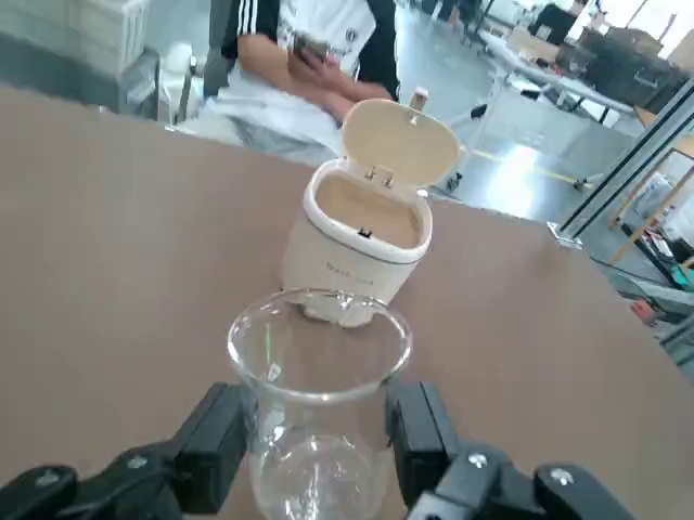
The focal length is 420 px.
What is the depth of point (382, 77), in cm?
119.8
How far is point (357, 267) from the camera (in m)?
0.386
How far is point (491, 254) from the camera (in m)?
0.693
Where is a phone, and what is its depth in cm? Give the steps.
Position in the image: (301, 40)
Edges: (294, 44), (328, 53)
Size in pixels = sqrt((328 - 294)**2 + (53 - 44)**2) = 35 px
True size ~ 7.7 cm
Distance from the camera = focal length * true size / size in pixels = 420 * 7.7 / 35 = 92.4 cm
